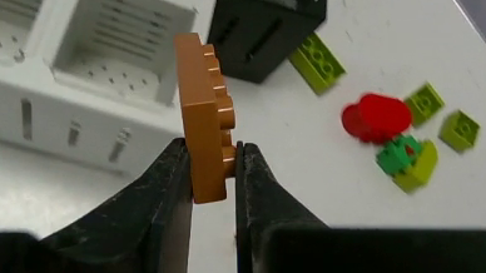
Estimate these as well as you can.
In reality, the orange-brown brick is 1.4cm wide.
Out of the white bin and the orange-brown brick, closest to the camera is the orange-brown brick.
